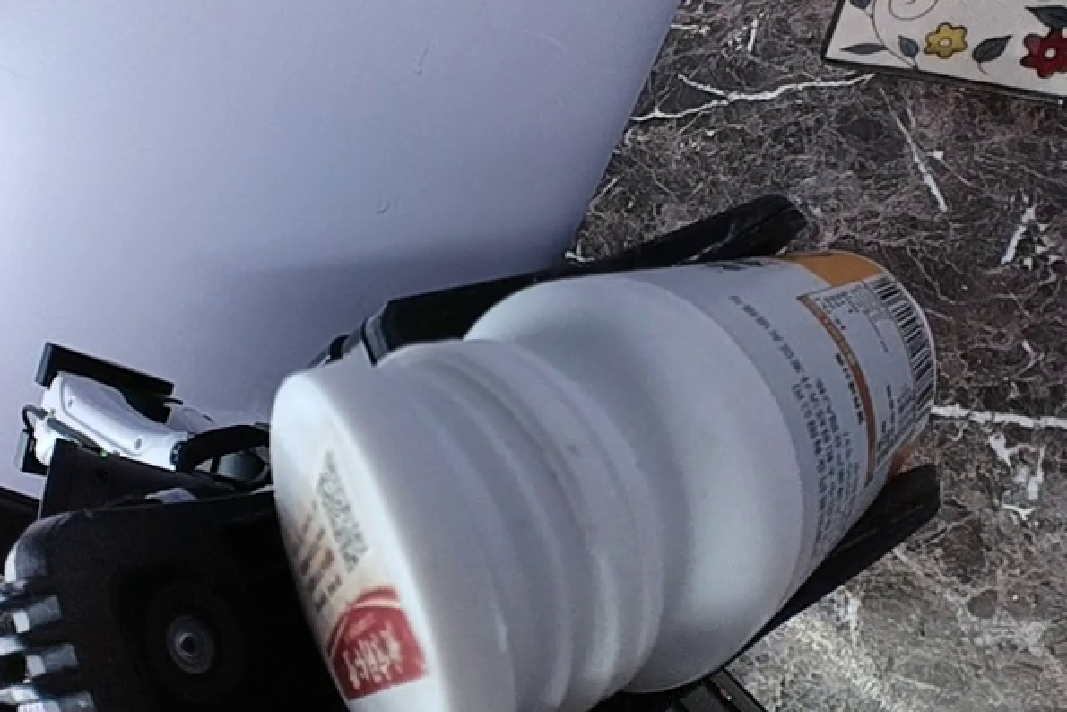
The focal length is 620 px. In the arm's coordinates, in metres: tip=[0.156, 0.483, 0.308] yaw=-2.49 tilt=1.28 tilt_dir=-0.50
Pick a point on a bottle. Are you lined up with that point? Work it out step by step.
Bottle: pixel (551, 512)
Where the gripper would land if lowered straight down: (937, 602)
Error right in the image ≈ 0.053 m (measured in the arm's xy plane; from this camera angle, the point appears left of the landing spot)
Error up in the image ≈ 0.002 m
Image right, in the arm's axes = (cos(yaw), sin(yaw)) = (cos(-2.49), sin(-2.49)) = (-0.795, -0.606)
Image up, in the arm's axes = (-sin(yaw), cos(yaw)) = (0.606, -0.795)
Move = error right × image right + error up × image up = 0.053 × (-0.795, -0.606) + 0.002 × (0.606, -0.795) = (-0.041, -0.034) m
Goal = tip + move = (0.156, 0.483) + (-0.041, -0.034) = (0.115, 0.449) m
Distance to move = √((-0.041)² + (-0.034)²) = 0.053 m
Lined up (within 0.02 m)? 0.053 ≥ 0.02, so no
